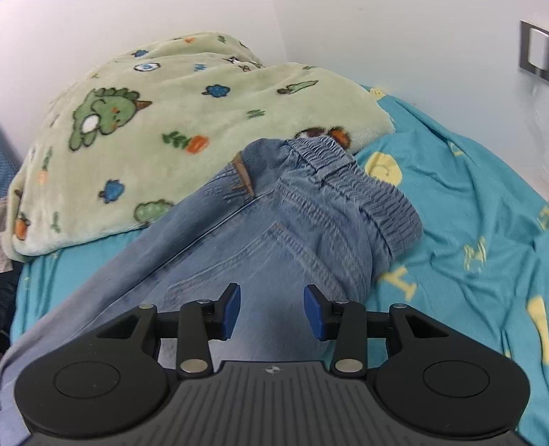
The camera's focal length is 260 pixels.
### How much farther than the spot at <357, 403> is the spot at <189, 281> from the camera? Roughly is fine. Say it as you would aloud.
Eight inches.

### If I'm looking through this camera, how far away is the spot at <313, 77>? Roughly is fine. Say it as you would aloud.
Nineteen inches.

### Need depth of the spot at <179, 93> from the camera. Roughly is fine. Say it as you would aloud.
Eighteen inches.

